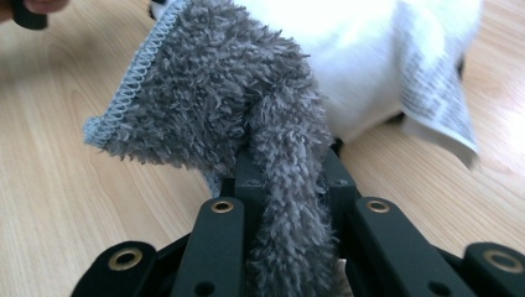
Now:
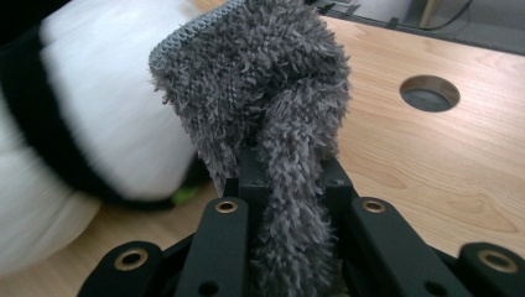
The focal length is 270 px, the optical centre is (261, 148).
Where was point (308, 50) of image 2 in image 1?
moved
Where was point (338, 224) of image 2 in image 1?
on the gripper
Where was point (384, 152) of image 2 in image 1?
out of view
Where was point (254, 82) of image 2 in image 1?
moved
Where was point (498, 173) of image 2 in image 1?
out of view
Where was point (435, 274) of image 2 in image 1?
on the gripper
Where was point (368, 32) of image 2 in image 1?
out of view
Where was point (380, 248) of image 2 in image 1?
on the gripper
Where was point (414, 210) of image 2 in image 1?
out of view
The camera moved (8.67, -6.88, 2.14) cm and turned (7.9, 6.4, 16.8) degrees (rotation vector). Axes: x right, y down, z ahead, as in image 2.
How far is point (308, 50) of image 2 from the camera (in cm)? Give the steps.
Match in image 1: it moved, so can't triangulate
Depth by eye ≈ 8.3 cm
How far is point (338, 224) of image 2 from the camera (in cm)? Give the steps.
Match in image 1: it moves with the camera, so can't triangulate
Depth by eye ≈ 7.8 cm
